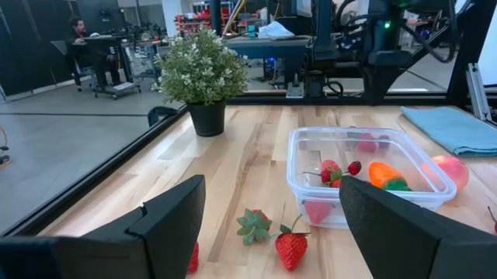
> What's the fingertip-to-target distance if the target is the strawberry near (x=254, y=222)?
19.0 centimetres
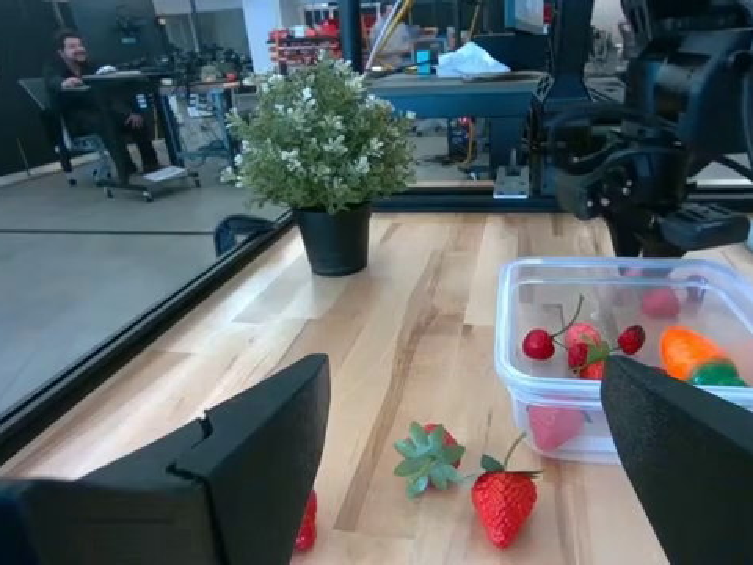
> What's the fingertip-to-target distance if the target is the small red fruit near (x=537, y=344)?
27.3 centimetres
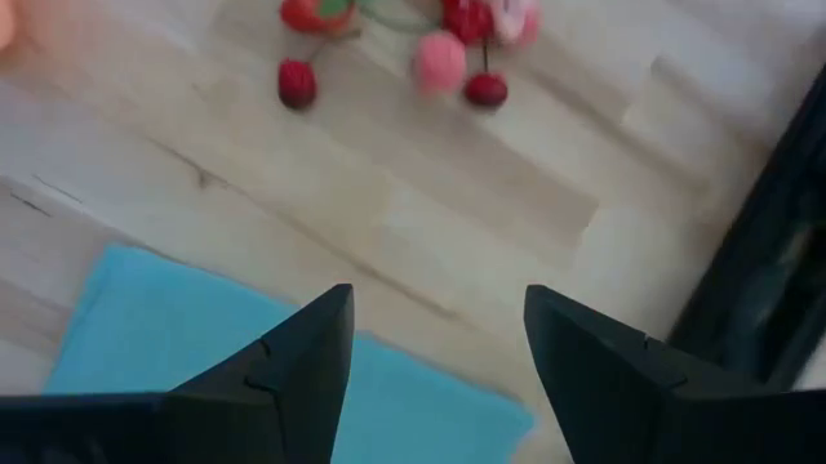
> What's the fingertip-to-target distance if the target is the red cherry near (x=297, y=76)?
13.5 centimetres
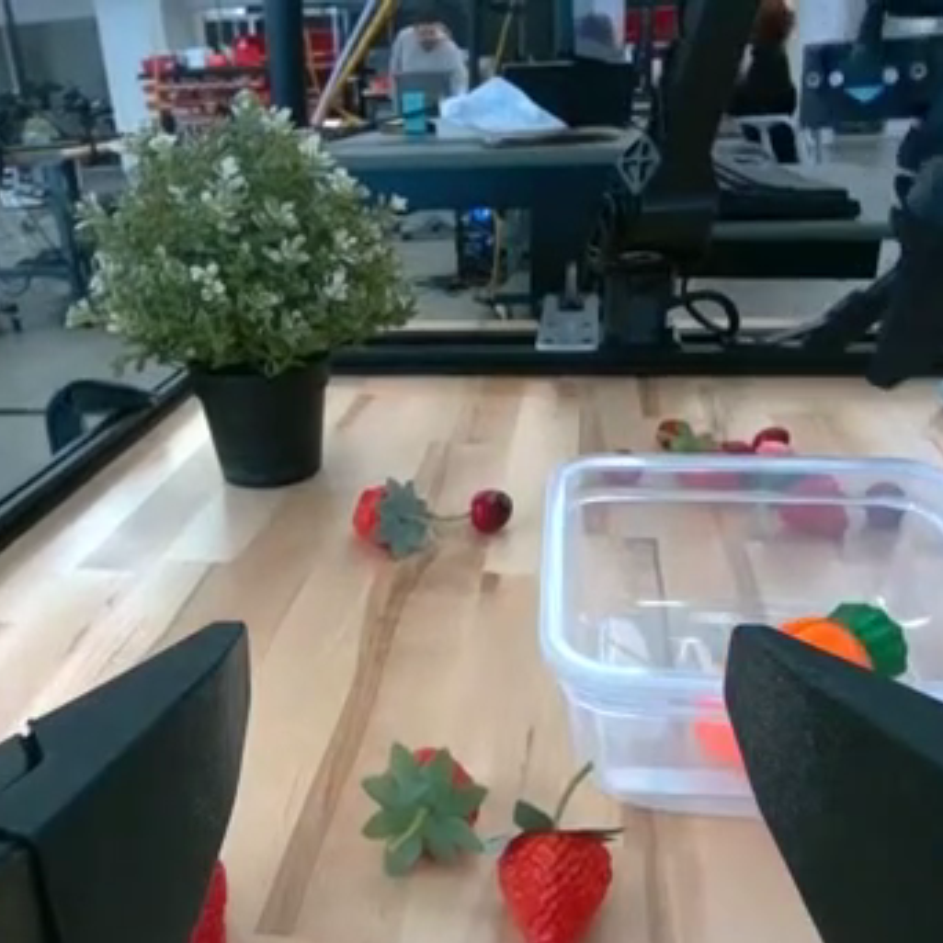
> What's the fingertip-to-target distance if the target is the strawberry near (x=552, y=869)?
17.1 centimetres
